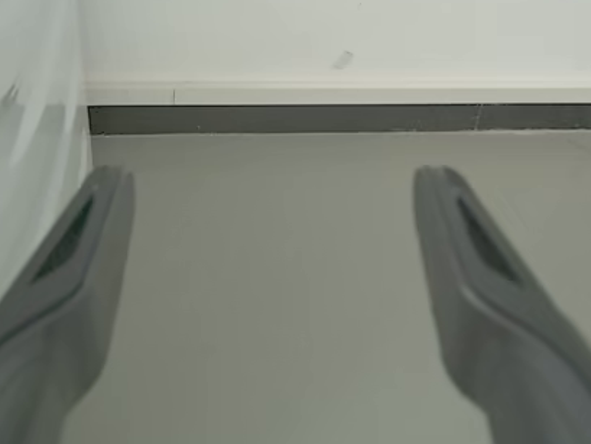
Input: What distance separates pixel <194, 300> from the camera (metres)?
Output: About 0.711 meters
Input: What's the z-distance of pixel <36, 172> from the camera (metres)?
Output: About 0.526 meters
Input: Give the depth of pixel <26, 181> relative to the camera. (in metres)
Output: About 0.496 meters
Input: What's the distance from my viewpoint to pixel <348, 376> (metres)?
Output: About 0.659 meters
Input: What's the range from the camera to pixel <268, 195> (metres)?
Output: About 0.843 meters
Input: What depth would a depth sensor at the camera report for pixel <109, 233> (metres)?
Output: About 0.097 meters
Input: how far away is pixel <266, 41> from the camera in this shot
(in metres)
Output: About 0.863 meters
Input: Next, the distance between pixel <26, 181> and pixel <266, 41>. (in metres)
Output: About 0.444 meters
